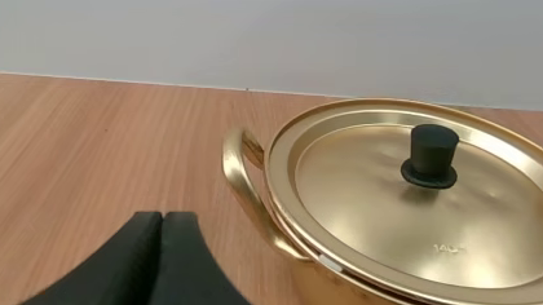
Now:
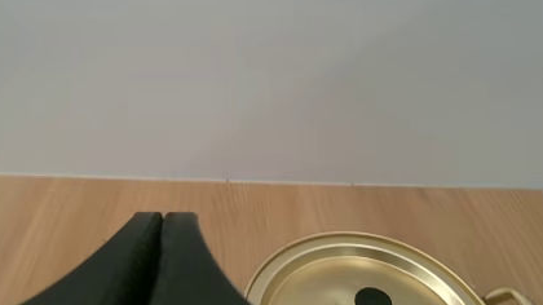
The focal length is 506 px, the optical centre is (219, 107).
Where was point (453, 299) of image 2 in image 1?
[529, 166]
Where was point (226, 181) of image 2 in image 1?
[246, 90]
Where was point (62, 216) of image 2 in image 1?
[61, 109]
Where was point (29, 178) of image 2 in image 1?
[27, 77]
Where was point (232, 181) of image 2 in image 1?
[252, 91]
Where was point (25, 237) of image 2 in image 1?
[17, 123]
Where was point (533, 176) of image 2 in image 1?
out of view
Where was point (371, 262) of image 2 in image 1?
hidden
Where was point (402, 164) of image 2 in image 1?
[446, 77]
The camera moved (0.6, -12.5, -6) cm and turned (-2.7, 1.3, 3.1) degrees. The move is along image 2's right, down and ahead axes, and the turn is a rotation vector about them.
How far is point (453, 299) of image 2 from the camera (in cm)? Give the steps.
In image 1: (529, 166)
Lens distortion: small
With the camera's turn undone = (529, 166) rotated by (2.7, -1.3, -3.1) degrees = (514, 125)
Shift in y = 125 - 299 = -174 px
Pixels from centre = 125 - 107 = 18 px
Depth = (focal length × move down - pixels from centre × move ahead) / shift = (506 × (-12.5) - 18 × (-6)) / (-174) = (-6325 - (-108)) / (-174) = -6217 / (-174) = 35.7 cm
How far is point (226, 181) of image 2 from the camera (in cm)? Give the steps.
In image 1: (246, 90)
Lens distortion: small
With the camera's turn undone = (246, 90) rotated by (2.7, -1.3, -3.1) degrees = (233, 65)
Shift in y = 65 - 181 = -116 px
Pixels from centre = 65 - 107 = -42 px
Depth = (focal length × move down - pixels from centre × move ahead) / shift = (506 × (-12.5) - (-42) × (-6)) / (-116) = (-6325 - 252) / (-116) = -6577 / (-116) = 56.7 cm
